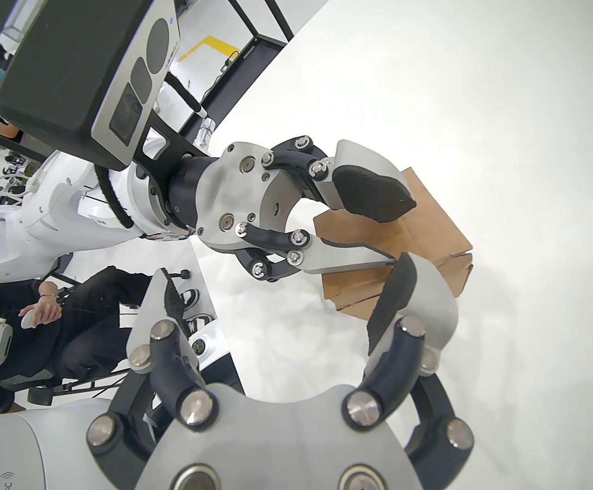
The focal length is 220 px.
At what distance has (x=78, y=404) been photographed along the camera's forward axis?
1.089 feet

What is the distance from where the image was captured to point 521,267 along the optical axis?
16.8 cm

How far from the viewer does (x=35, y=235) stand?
8.97 inches

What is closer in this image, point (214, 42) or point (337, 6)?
point (337, 6)

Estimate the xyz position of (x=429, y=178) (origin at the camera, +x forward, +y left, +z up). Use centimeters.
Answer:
(22.6, -15.2, 6.9)

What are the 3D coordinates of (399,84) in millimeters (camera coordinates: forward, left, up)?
(275, -149, 209)

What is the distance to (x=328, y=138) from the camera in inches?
12.33

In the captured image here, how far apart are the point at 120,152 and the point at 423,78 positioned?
342 millimetres

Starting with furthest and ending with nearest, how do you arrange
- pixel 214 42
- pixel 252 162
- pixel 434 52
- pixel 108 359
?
pixel 214 42 > pixel 108 359 > pixel 434 52 > pixel 252 162

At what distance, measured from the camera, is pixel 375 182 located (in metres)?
0.108

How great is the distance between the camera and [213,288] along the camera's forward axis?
13.83 inches

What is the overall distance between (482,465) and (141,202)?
1.069 feet

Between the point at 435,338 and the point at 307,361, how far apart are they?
19.4cm

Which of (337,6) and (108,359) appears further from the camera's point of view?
(108,359)

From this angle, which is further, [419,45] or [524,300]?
[419,45]

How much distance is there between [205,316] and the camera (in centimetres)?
99.8

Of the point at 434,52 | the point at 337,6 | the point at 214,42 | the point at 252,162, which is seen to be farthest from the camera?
the point at 214,42

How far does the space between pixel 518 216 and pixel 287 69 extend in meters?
0.427

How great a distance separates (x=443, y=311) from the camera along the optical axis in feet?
0.252

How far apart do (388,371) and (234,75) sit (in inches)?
43.23

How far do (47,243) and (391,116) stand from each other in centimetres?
43.3

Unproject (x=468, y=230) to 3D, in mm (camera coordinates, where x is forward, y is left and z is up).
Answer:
(196, -169, 13)

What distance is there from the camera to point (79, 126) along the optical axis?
0.062m
